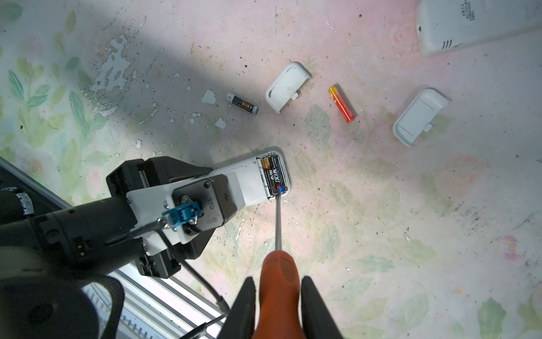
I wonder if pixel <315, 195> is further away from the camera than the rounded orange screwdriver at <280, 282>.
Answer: Yes
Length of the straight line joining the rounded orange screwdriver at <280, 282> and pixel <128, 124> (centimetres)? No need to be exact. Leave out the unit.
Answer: 32
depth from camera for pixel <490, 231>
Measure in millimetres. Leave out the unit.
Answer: 213
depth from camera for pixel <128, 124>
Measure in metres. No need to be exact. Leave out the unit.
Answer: 0.28
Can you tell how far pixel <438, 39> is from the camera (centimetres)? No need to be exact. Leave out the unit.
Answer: 19
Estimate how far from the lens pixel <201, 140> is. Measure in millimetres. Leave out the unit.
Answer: 262
